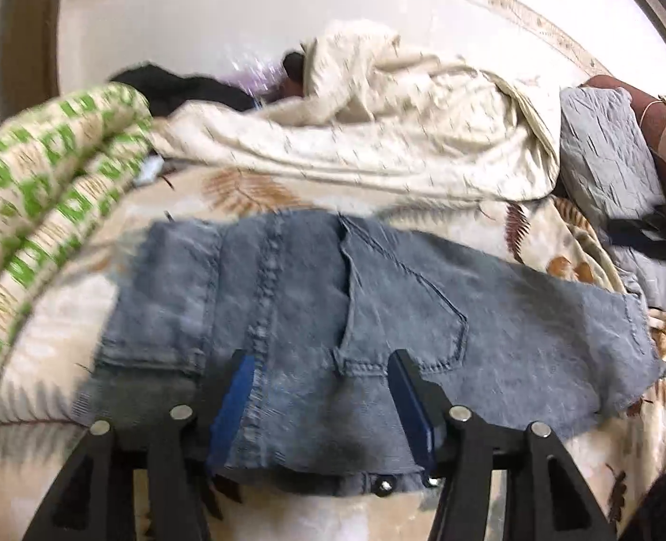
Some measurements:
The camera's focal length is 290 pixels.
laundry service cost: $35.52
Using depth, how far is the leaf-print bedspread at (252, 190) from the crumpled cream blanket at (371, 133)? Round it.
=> 10 in
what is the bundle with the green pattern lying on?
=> it's lying on the bed, on top of the leaf-print bedspread.
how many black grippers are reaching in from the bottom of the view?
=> two
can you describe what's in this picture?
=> a folded grey-blue denim garment lies on a leaf-print bedspread between two black grippers, with crumpled bedding and other fabrics behind it.
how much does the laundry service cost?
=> $35.52
